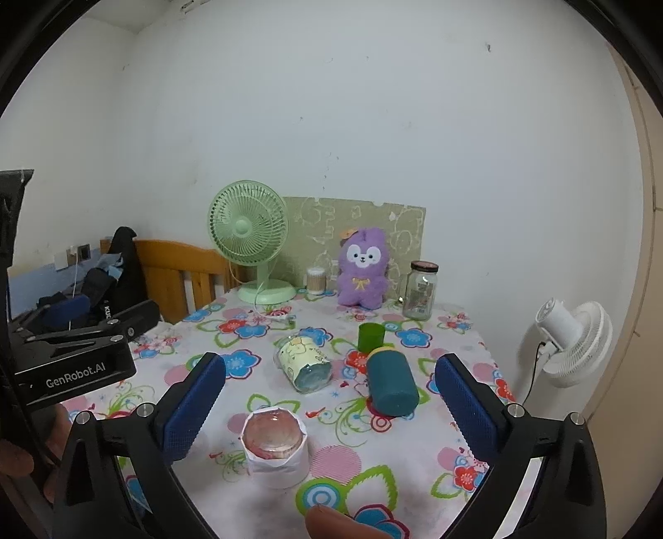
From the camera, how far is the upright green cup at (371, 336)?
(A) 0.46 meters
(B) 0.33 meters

A

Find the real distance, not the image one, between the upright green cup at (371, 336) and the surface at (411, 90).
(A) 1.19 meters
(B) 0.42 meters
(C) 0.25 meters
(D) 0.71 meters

D

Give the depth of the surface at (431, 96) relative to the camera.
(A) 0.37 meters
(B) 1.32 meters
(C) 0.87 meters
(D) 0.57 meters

D

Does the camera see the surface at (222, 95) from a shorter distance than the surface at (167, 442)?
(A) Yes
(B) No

B

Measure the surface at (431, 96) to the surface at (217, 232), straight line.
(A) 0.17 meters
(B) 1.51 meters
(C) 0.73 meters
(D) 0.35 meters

C

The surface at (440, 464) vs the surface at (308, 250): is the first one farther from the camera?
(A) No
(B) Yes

A

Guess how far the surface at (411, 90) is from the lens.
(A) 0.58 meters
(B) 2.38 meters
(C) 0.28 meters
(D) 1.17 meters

A

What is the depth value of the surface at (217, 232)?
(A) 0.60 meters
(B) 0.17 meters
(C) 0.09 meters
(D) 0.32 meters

A

